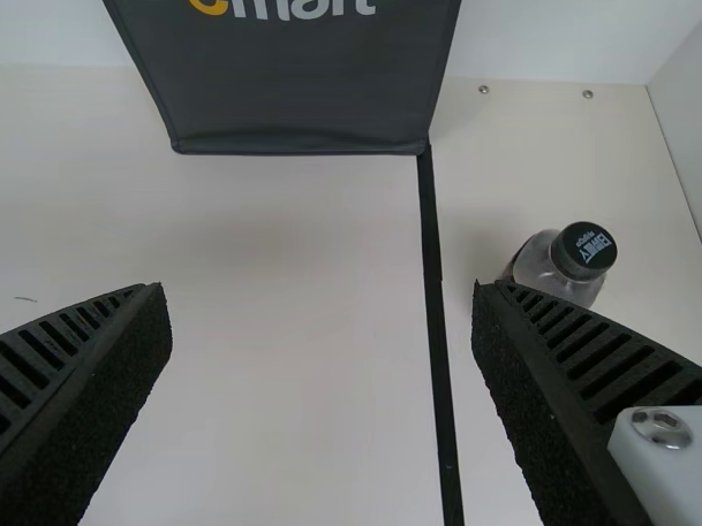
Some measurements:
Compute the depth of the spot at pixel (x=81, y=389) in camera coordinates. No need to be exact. 0.08 m
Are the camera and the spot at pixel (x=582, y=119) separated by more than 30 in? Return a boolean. False
